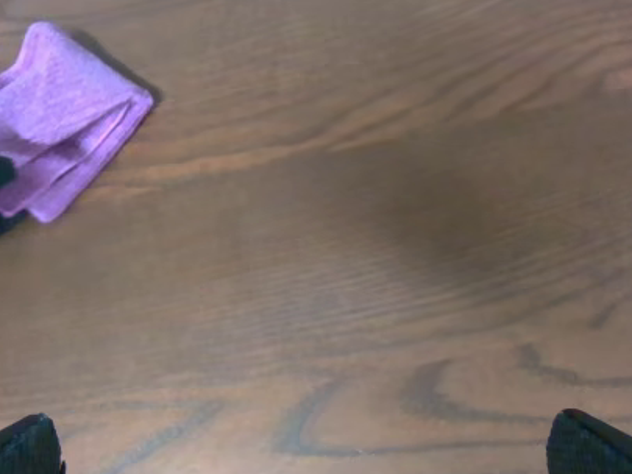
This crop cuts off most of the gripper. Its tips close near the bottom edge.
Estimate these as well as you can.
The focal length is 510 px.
How far does the purple cloth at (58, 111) sit from the gripper fingertips?
Distance from the fingertips to the purple cloth: 402 millimetres.
